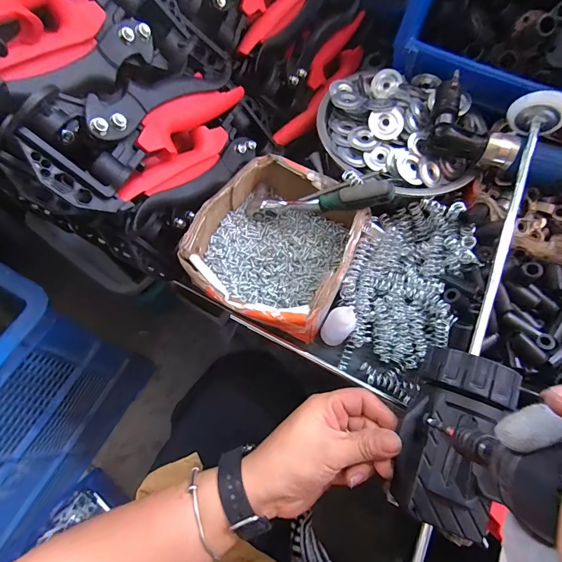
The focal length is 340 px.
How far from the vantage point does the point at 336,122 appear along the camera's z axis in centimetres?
37.1

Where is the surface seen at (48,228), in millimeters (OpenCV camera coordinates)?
(-540, -121, 793)

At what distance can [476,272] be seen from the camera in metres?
0.315

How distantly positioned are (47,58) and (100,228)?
133 mm

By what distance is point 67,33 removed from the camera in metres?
0.248

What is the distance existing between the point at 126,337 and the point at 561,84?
926 mm

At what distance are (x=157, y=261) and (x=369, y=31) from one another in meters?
0.399

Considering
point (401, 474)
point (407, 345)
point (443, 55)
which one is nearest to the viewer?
point (401, 474)

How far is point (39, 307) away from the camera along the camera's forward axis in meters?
0.425

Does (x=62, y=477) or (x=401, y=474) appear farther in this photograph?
(x=62, y=477)

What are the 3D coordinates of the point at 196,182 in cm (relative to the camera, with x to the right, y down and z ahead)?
(-7.8, -9.1, 31.5)

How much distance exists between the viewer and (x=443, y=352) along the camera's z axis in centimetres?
25.9

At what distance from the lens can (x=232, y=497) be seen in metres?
0.256

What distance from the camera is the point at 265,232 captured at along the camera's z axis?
0.371 meters

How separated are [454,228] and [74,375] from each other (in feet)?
1.975

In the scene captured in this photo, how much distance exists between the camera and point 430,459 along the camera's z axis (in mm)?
240

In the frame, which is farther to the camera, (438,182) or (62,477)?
(62,477)

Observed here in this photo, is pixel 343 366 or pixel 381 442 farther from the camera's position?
pixel 343 366

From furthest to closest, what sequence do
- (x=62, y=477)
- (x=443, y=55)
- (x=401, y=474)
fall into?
(x=62, y=477) → (x=443, y=55) → (x=401, y=474)

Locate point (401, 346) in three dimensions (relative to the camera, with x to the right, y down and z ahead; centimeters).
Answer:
(11.4, 6.2, 32.3)

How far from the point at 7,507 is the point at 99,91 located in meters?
0.654

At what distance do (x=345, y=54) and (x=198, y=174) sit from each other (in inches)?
10.82

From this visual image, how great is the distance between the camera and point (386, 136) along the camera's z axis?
34.8 centimetres
